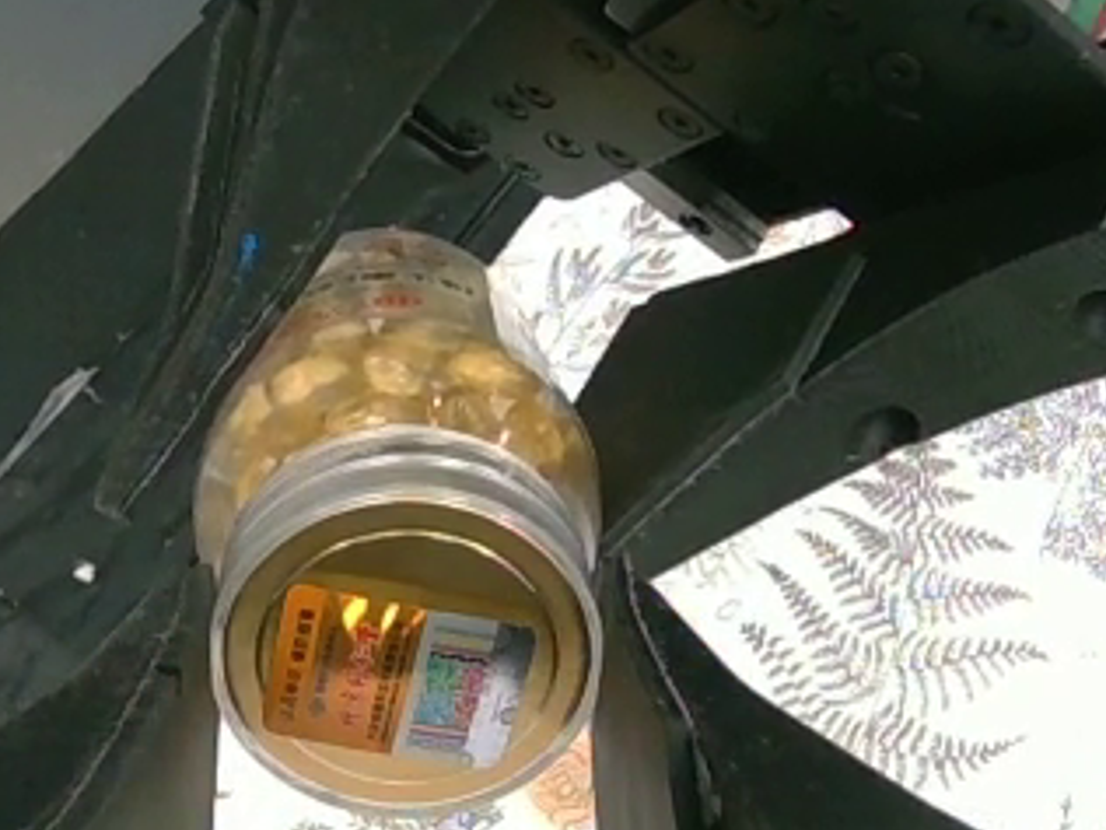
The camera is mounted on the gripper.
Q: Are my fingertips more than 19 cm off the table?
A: Yep.
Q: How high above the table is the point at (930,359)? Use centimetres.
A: Approx. 27.4 cm.
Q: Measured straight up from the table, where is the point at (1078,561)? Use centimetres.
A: Approx. 0.0 cm.
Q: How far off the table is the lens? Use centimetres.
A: Approx. 40.9 cm.
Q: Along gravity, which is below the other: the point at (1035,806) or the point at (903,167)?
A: The point at (1035,806).
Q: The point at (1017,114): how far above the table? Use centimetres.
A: Approx. 29.6 cm.
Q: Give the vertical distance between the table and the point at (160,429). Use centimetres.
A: Approx. 23.8 cm.
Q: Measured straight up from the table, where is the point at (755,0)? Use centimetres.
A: Approx. 29.2 cm.
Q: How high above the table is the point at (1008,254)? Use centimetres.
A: Approx. 29.2 cm.
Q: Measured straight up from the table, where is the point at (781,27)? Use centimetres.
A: Approx. 29.1 cm.
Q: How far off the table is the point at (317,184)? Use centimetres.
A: Approx. 27.1 cm.
